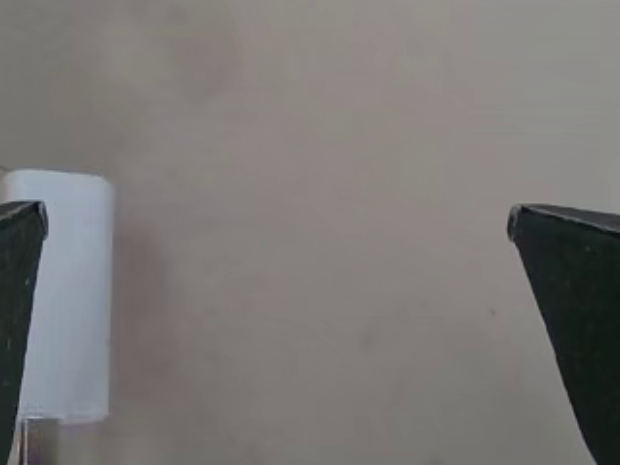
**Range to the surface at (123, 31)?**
19.0cm

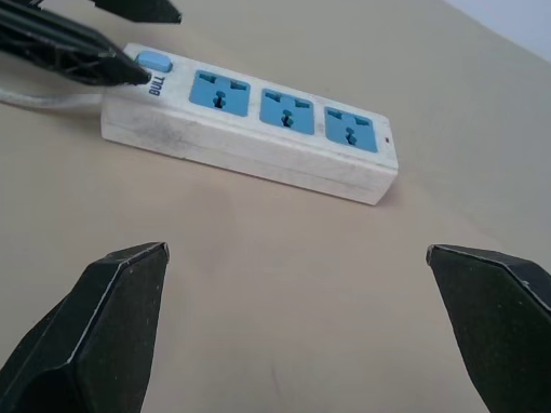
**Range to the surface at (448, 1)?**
56.6cm

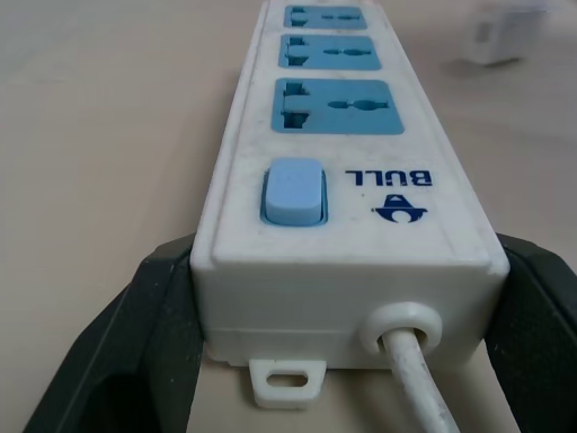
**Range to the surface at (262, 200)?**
8.9cm

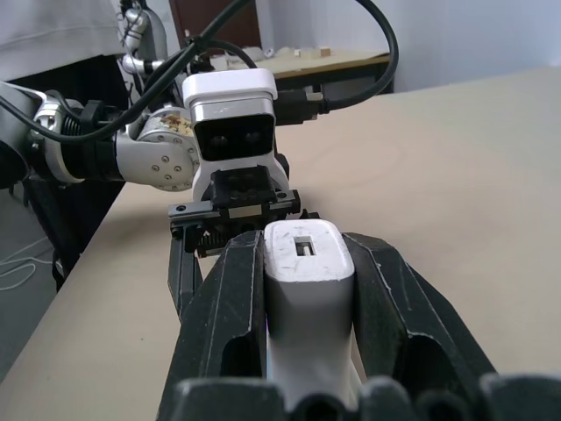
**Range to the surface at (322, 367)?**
9.0cm

